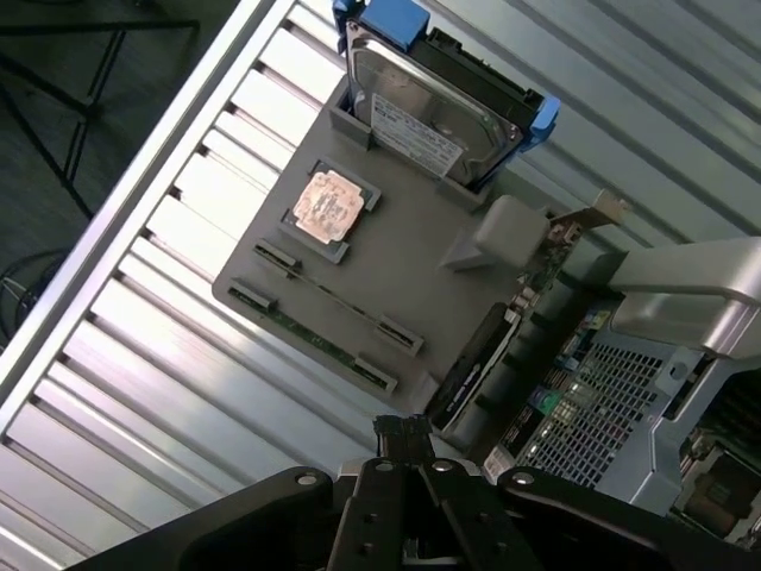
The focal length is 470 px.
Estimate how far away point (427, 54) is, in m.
0.216
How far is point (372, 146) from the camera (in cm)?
36.1
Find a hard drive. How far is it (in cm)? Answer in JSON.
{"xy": [434, 104], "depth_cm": 23.6}
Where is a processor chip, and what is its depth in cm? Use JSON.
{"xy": [328, 207], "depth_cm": 34.9}
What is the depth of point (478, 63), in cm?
21.6
